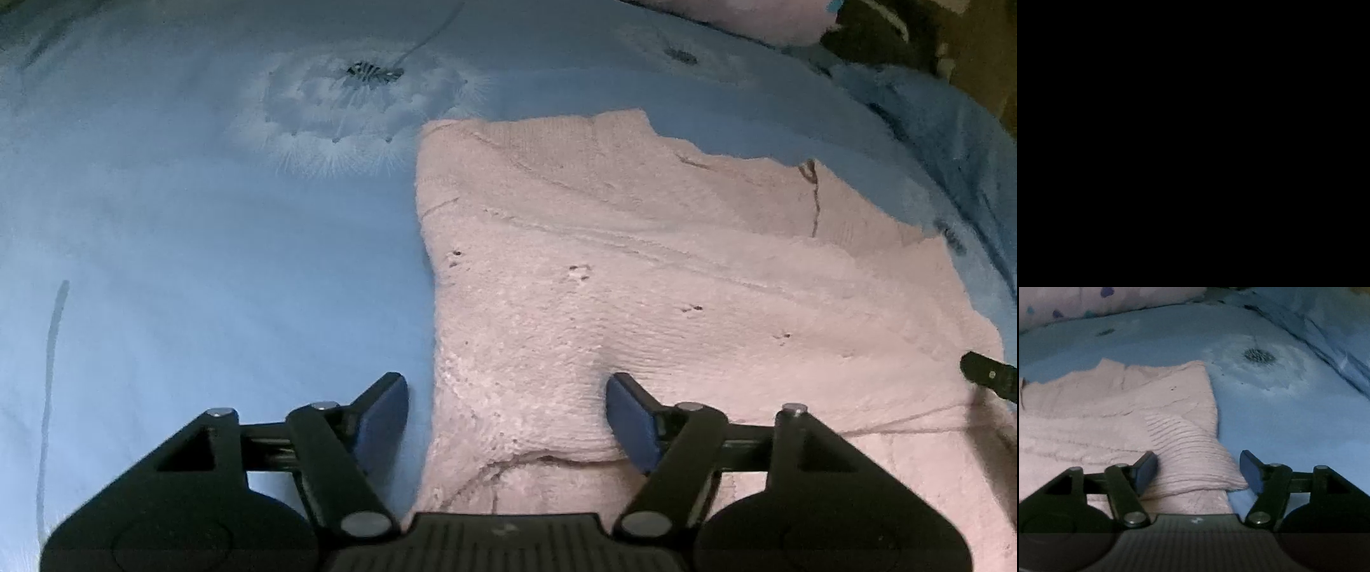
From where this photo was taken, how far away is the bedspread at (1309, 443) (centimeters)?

17.7 cm

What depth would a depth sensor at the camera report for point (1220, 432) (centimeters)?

19.6 cm

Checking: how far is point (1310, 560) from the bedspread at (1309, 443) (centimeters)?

16.0 cm

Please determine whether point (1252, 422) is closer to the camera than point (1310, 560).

no

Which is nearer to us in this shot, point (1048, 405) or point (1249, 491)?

point (1249, 491)

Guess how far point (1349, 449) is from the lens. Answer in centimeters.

16.6 cm

